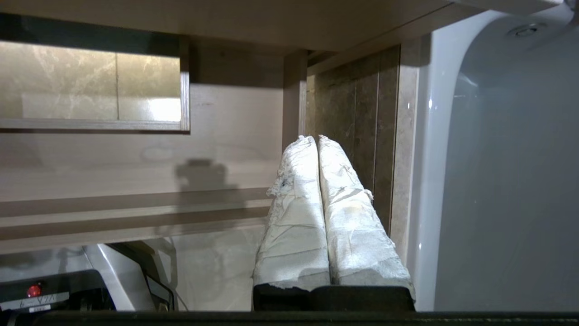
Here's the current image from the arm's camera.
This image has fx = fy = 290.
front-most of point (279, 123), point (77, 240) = point (77, 240)
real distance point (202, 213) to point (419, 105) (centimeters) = 50.1
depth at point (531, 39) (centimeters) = 77.5
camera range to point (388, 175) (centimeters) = 59.2
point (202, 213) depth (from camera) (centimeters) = 63.9
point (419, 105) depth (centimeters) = 56.9
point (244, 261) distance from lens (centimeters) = 110.0
